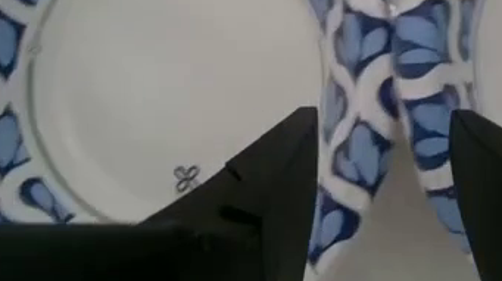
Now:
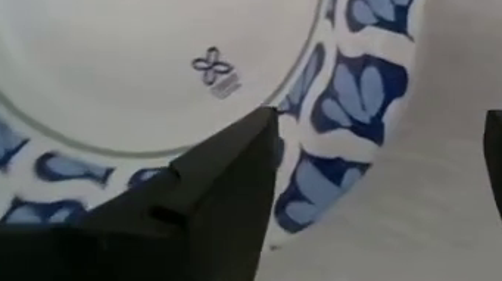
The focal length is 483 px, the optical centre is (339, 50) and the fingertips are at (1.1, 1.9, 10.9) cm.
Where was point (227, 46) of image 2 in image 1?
[204, 175]
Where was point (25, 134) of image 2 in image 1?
[31, 155]
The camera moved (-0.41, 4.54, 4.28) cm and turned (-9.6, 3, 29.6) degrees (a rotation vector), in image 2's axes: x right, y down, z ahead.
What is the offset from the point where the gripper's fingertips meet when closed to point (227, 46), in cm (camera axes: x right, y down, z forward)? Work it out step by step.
Same point in image 1: (204, 175)
Lens distortion: small
With the camera's turn undone = (204, 175) rotated by (9.6, -3, -29.6) degrees = (241, 151)
Shift in y = 151 - 46 = 105 px
Pixels from centre = 151 - 50 = 101 px
Depth = (focal length * move down - pixels from centre * move ahead) / shift = (483 * 4.54 - 101 * 4.28) / 105 = (2192.82 - 432.28) / 105 = 1760.54 / 105 = 16.8 cm
Right of the camera = (x - centre x) * depth / focal length = (227 - 339) * 16.8 / 483 = -3.9 cm
Down from the camera = (y - centre y) * depth / focal length = (46 - 50) * 16.8 / 483 = -0.1 cm
From the fingertips = (right, down, depth) - fingertips = (-3.9, -0.1, 16.8) - (1.1, 1.9, 10.9) = (-5.0, -2.0, 5.9) cm
Would the fingertips close on that exact spot? no
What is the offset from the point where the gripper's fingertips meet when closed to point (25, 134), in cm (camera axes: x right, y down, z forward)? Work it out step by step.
Same point in image 1: (31, 155)
Lens distortion: small
With the camera's turn undone = (31, 155) rotated by (9.6, -3, -29.6) degrees = (83, 219)
Shift in y = 219 - 134 = 85 px
Pixels from centre = 219 - 50 = 169 px
Depth = (focal length * move down - pixels from centre * move ahead) / shift = (483 * 4.54 - 169 * 4.28) / 85 = (2192.82 - 723.32) / 85 = 1469.5 / 85 = 17.3 cm
Right of the camera ≈ -11.4 cm
Down from the camera ≈ 3.1 cm
From the fingertips = (right, down, depth) - fingertips = (-11.4, 3.1, 17.3) - (1.1, 1.9, 10.9) = (-12.5, 1.2, 6.4) cm
Would the fingertips close on that exact spot? no
